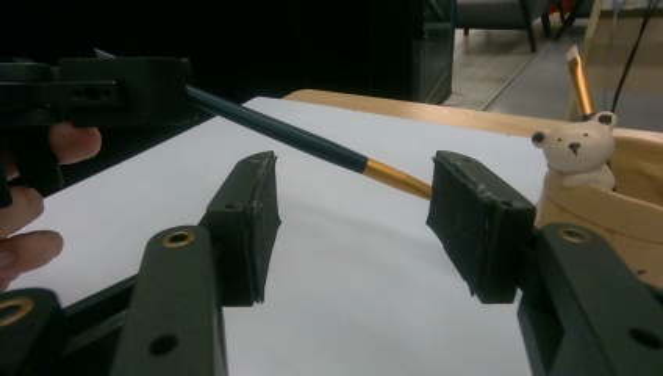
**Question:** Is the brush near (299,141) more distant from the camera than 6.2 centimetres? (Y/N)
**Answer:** Y

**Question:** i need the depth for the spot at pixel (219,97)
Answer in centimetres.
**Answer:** 12.9

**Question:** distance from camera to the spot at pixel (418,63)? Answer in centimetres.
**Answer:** 150.7

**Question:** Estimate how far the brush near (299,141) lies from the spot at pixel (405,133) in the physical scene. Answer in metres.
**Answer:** 0.289

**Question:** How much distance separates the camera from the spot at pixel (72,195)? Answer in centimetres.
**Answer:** 37.9

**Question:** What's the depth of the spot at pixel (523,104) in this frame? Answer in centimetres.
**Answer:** 205.1

